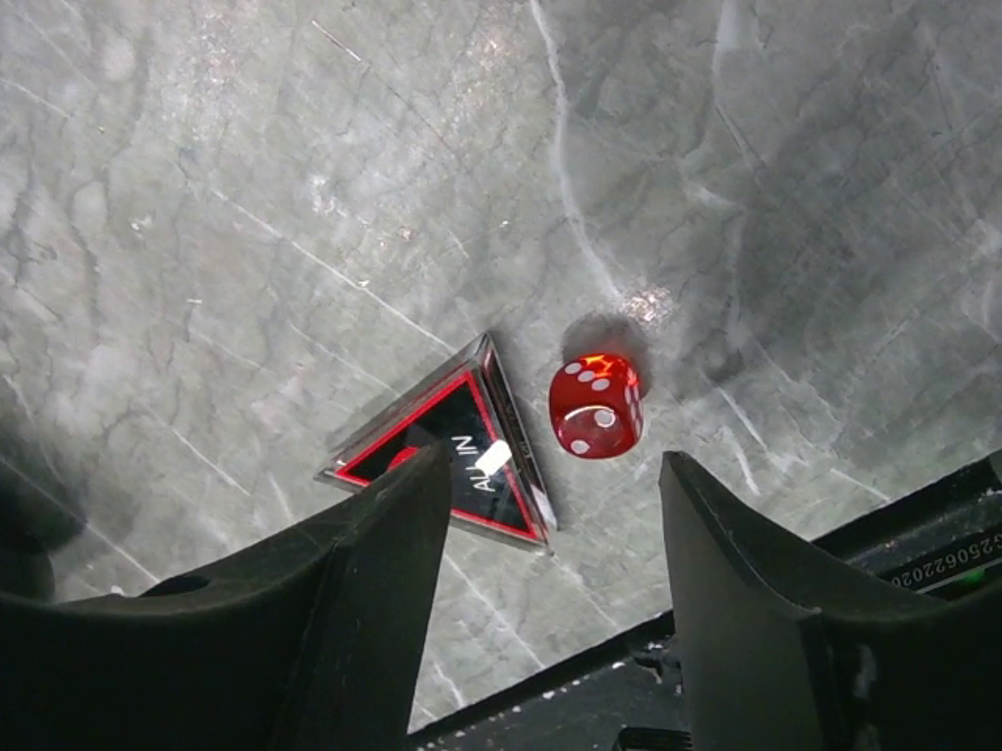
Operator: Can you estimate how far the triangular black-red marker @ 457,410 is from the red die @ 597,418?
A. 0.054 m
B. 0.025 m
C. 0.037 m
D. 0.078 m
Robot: C.
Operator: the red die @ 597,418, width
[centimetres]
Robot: 1.9 cm
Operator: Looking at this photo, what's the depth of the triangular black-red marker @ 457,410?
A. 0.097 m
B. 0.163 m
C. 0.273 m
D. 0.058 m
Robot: B.
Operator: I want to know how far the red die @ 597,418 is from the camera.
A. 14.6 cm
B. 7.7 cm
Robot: A.
